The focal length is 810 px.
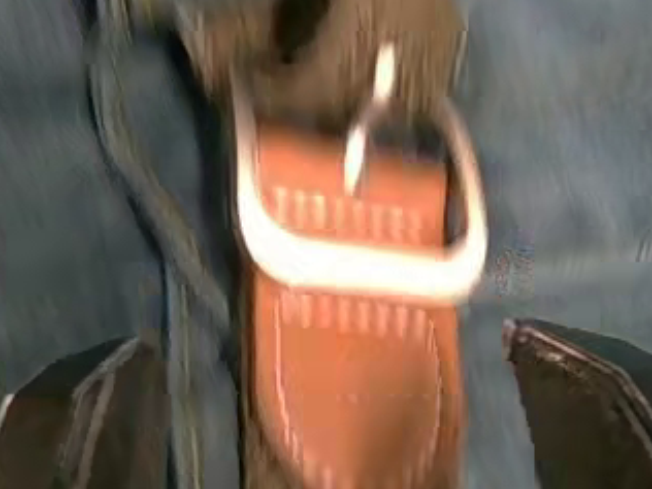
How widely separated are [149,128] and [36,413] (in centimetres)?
6.3

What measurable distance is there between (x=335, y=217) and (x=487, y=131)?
46 mm

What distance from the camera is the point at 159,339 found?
0.110 m

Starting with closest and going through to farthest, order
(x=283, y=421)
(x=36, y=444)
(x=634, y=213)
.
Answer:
(x=36, y=444) → (x=283, y=421) → (x=634, y=213)

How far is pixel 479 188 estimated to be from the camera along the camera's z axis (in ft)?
0.483

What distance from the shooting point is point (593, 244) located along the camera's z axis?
0.151m

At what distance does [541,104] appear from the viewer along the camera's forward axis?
163mm

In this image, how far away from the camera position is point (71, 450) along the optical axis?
67 mm

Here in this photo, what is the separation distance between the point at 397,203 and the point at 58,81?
55mm

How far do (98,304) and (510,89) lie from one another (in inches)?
3.58

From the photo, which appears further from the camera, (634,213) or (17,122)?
(634,213)

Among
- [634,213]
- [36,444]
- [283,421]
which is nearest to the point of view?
[36,444]

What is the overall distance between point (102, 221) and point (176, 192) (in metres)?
0.012

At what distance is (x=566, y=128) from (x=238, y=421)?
91mm

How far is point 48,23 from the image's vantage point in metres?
0.129

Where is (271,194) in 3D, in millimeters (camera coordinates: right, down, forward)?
(-8, -7, 121)

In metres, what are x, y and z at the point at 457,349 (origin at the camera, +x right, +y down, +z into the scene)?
(0.019, 0.015, 0.120)

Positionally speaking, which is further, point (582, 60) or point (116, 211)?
point (582, 60)

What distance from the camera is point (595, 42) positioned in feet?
0.583

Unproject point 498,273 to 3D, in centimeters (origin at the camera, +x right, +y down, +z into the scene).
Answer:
(2.9, 0.5, 14.1)

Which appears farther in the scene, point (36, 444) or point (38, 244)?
point (38, 244)

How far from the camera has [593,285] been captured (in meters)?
0.147

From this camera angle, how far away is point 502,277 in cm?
14.1
